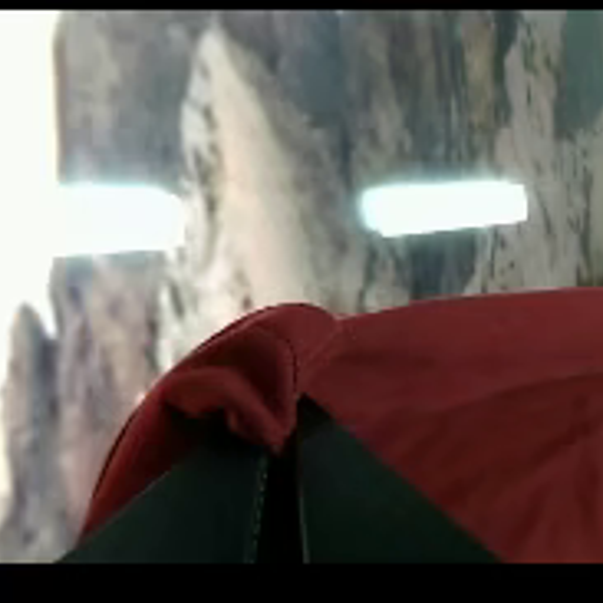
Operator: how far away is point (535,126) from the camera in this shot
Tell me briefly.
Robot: Estimated at 43.4 centimeters.
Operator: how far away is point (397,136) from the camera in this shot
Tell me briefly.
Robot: Estimated at 35.6 centimeters.
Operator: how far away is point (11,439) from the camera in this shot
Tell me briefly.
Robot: Estimated at 22.9 centimeters.
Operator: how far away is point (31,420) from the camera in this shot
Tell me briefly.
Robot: Estimated at 23.3 centimeters.
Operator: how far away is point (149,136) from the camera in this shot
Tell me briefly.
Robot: Estimated at 26.5 centimeters.
